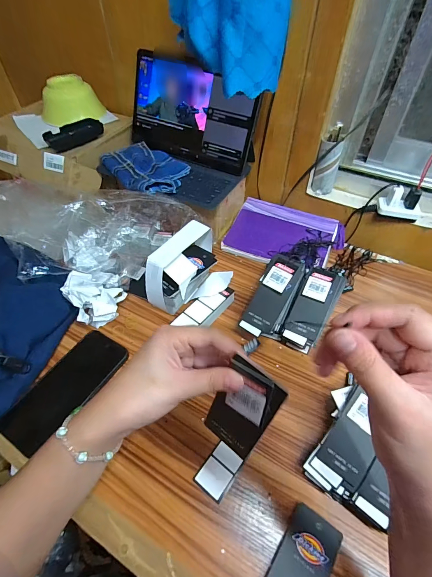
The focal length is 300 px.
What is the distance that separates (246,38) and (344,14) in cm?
15.2

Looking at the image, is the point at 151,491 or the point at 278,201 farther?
the point at 278,201

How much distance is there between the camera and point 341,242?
2.022 ft

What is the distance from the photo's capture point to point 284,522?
1.086ft

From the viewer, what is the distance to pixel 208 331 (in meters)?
0.238

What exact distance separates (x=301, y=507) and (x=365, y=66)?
0.633 metres

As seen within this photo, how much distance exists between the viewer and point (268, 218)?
2.148 ft

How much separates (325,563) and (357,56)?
0.676 m

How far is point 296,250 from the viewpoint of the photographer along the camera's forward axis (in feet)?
1.942

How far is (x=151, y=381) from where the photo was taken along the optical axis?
22.3cm

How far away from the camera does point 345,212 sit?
612 mm

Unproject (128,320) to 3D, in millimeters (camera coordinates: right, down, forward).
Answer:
(-145, 53, 503)

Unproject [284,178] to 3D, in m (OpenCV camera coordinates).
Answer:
(0.143, -0.228, 0.630)

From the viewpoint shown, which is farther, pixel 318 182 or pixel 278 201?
pixel 278 201

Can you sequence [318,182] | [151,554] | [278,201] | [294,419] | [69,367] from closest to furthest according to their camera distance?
[151,554]
[294,419]
[69,367]
[318,182]
[278,201]

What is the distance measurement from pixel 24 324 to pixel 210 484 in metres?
0.327

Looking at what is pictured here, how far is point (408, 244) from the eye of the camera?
59.2cm

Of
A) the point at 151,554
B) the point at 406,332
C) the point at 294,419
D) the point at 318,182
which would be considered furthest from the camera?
the point at 318,182

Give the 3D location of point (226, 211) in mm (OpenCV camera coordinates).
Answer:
(22, -155, 611)

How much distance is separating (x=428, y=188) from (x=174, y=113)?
0.512 m

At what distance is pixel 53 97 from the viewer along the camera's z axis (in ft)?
2.114

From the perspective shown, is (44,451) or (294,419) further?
(294,419)

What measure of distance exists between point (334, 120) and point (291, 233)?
21.5cm
